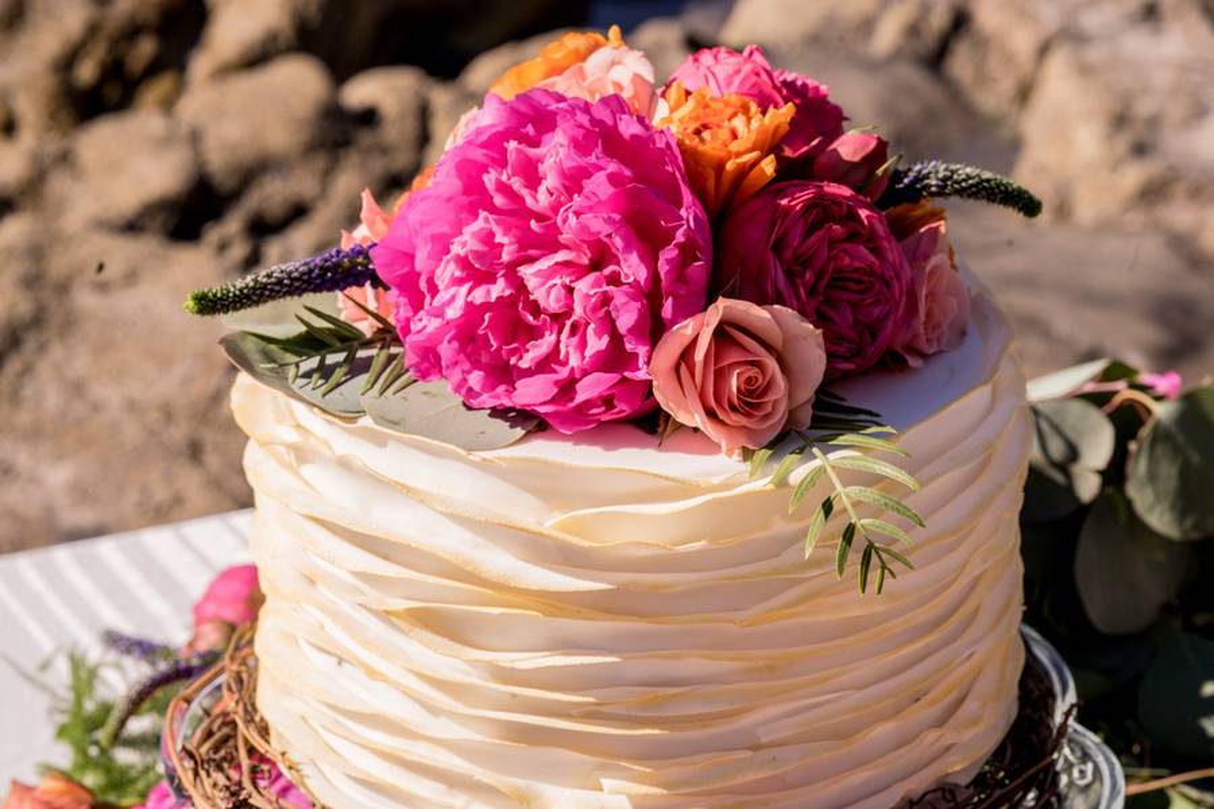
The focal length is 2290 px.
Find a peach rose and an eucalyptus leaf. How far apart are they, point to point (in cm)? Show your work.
Peach rose: pixel (739, 372), depth ≈ 63.9 cm
Eucalyptus leaf: pixel (445, 417), depth ≈ 66.5 cm
Gap across the image ≈ 8.5 cm
Depth gap = 66.5 - 63.9 = 2.6 cm
Distance = √(gap across the image² + depth gap²) = √(8.5² + 2.6²) = 8.9 cm
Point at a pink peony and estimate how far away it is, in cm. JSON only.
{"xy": [549, 259], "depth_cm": 63.5}
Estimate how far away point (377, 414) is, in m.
0.668
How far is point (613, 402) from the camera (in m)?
0.654
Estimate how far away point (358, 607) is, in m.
0.686
